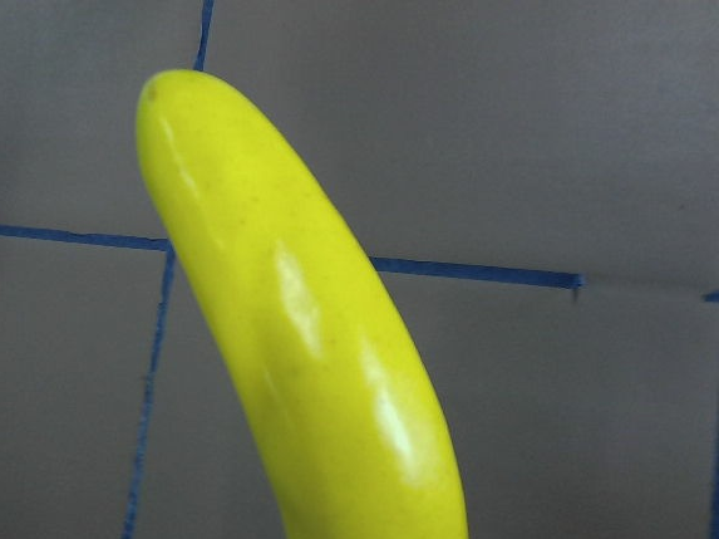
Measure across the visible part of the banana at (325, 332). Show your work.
True span: about 3.9 cm
Edges: (229, 368), (395, 306)
Span in the image = sqrt((395 - 229)^2 + (368 - 306)^2) = 177 px
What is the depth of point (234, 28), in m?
0.483
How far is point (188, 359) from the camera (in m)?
0.462
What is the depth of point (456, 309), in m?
0.396
